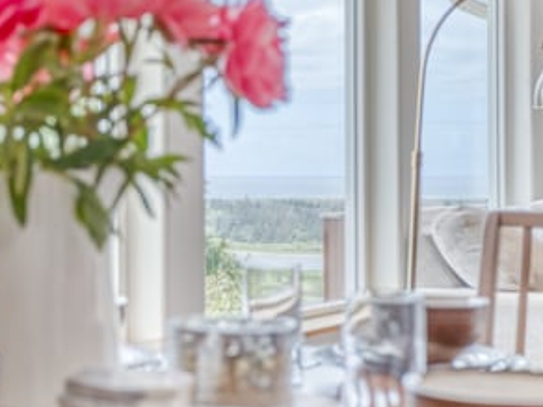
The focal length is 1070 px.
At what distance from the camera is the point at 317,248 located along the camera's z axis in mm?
3634

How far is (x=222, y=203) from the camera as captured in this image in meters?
3.13

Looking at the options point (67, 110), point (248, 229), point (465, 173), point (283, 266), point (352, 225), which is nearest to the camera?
point (67, 110)

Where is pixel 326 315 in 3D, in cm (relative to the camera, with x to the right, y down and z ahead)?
(18, 36, 353)

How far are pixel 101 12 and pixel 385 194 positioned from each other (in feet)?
9.58

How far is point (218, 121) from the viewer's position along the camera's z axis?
10.0 feet

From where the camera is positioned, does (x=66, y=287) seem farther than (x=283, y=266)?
No

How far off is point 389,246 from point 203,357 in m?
2.85

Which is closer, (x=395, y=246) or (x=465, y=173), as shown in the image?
(x=395, y=246)

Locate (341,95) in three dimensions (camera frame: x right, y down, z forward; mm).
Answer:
(243, -378, 3788)

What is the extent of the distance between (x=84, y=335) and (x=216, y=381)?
0.44 ft

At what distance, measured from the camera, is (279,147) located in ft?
11.2

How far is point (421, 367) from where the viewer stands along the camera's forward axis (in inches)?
44.2

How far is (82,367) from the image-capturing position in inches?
40.4

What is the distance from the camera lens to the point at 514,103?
16.2 ft

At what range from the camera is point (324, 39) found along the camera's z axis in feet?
12.1

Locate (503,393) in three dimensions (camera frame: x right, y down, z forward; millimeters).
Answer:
(213, 175, 1023)

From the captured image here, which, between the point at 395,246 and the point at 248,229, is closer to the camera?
the point at 248,229

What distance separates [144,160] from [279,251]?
2357mm

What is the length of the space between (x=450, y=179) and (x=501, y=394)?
353 centimetres

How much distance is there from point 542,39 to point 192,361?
4.28 metres

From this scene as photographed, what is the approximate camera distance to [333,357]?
65.0 inches

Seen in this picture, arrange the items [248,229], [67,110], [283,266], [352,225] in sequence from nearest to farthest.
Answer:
[67,110], [283,266], [248,229], [352,225]
